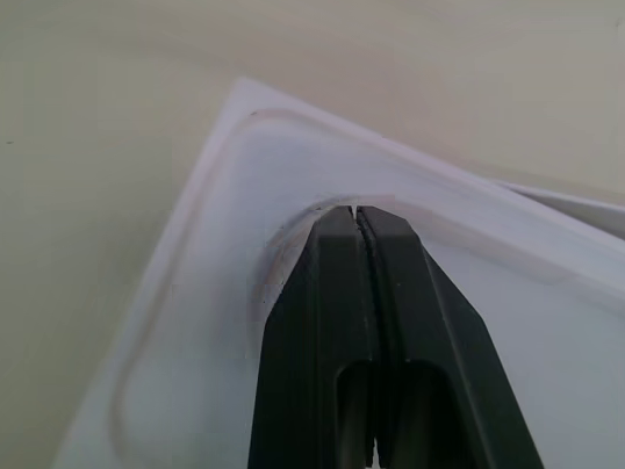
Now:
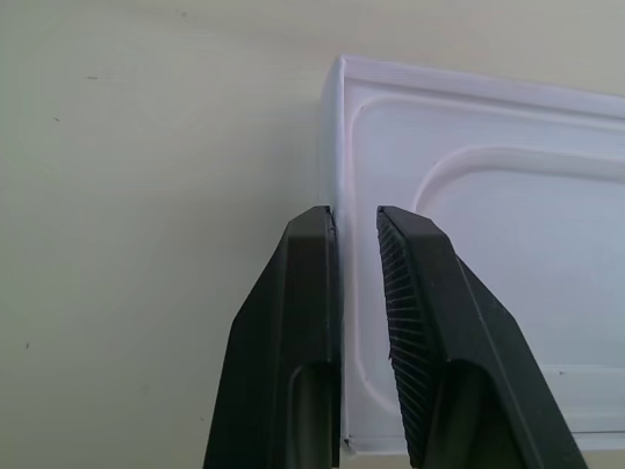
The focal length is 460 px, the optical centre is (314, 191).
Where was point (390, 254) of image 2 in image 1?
on the gripper
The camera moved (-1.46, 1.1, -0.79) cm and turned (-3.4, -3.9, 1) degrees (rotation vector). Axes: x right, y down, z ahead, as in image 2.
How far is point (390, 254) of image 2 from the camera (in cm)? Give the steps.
Same point in image 1: it moves with the camera, so can't triangulate
Depth by eye ≈ 8.1 cm
